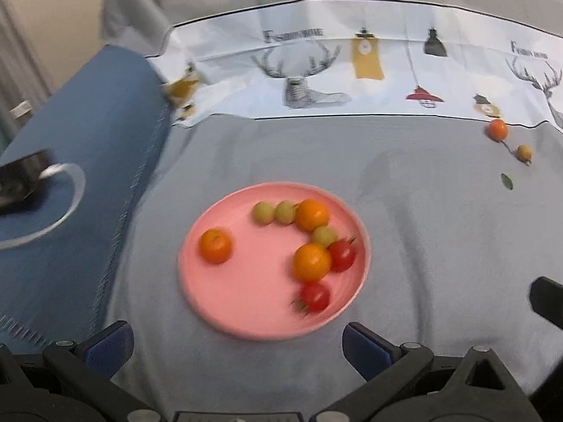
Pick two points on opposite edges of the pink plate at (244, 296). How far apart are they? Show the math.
Physical size ~ 20.2 cm
Edge pixels: (178, 261), (370, 261)
Apparent size = 370 - 178 = 192 px
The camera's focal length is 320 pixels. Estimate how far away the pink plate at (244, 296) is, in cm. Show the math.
Depth = focal length * physical size / apparent size = 320 * 20.2 / 192 = 33.7 cm
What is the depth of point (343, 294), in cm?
30.5
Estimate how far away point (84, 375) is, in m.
0.074
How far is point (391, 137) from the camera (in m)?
0.450
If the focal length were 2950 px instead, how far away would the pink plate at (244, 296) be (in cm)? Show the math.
Depth = focal length * physical size / apparent size = 2950 * 20.2 / 192 = 310.4 cm
